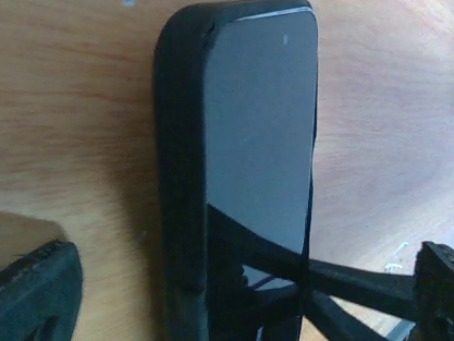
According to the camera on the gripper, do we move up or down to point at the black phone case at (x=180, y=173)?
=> up
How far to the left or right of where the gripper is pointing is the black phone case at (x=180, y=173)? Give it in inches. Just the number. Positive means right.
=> -0.6
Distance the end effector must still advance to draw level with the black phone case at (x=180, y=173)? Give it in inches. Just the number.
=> 0.5
